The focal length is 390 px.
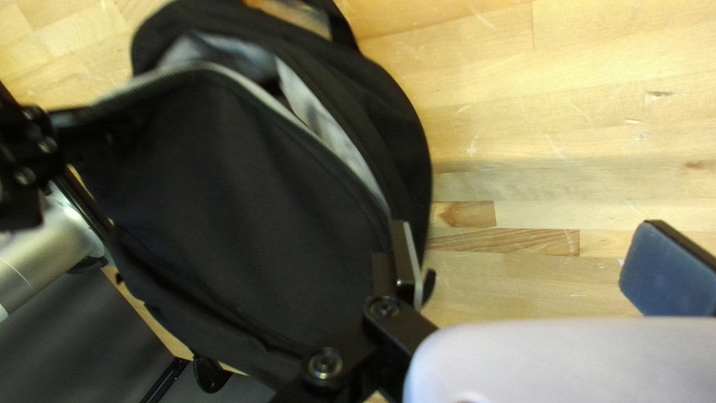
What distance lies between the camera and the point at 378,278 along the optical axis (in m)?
0.125

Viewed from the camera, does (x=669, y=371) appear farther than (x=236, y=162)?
No

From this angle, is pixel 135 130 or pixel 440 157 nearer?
pixel 135 130

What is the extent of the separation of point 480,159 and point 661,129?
11.0cm

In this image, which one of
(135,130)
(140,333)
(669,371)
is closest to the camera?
(669,371)

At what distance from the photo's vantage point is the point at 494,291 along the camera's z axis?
37.9cm

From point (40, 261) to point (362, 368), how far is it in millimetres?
655

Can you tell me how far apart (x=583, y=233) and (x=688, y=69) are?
0.128 m

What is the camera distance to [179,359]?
103.3 cm

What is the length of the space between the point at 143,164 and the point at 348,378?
265 mm

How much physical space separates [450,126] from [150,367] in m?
1.016

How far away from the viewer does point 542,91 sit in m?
0.255

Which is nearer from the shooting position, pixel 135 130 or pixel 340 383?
pixel 340 383

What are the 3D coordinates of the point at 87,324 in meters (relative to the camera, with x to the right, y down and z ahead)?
(-0.625, 0.257, 0.920)

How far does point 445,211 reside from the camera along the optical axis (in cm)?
34.3

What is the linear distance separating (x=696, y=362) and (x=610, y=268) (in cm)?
27.9

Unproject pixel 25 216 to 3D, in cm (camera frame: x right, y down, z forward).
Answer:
(-18.6, 0.1, 22.2)

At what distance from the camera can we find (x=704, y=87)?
220 mm

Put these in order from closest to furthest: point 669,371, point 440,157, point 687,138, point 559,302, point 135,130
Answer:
point 669,371
point 687,138
point 135,130
point 440,157
point 559,302

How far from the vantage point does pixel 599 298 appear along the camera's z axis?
33.4 cm

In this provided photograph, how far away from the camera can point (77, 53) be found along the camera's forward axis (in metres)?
0.407

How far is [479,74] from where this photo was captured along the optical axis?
0.864ft

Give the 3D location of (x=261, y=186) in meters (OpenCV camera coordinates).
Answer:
(-0.062, -0.018, 0.260)
